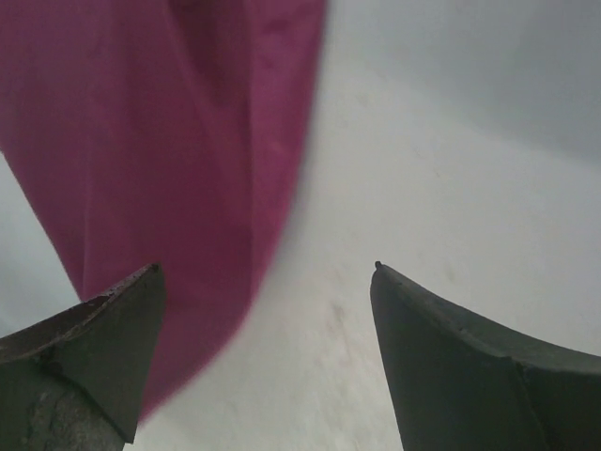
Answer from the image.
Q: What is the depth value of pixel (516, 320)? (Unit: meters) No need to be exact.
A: About 0.21 meters.
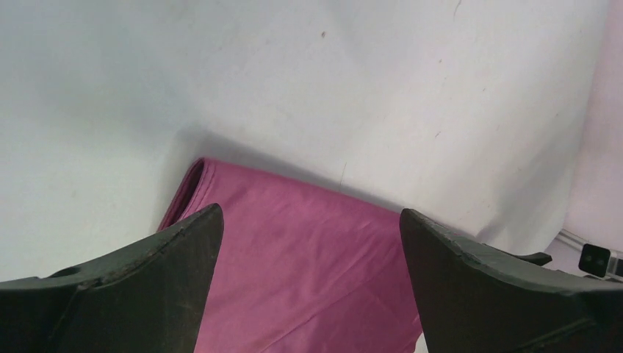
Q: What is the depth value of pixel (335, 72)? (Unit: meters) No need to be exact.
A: About 0.19 meters.
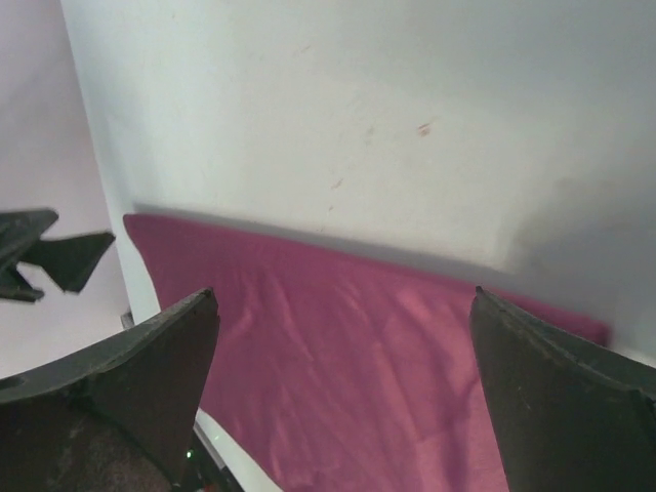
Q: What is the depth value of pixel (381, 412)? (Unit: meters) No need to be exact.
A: About 0.23 meters.
